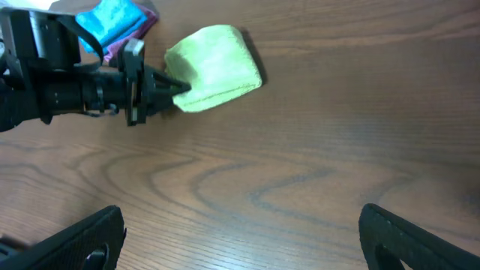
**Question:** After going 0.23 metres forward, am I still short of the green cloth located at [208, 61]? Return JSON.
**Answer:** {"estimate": true}

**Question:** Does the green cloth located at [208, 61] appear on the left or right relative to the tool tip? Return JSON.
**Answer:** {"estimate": "left"}

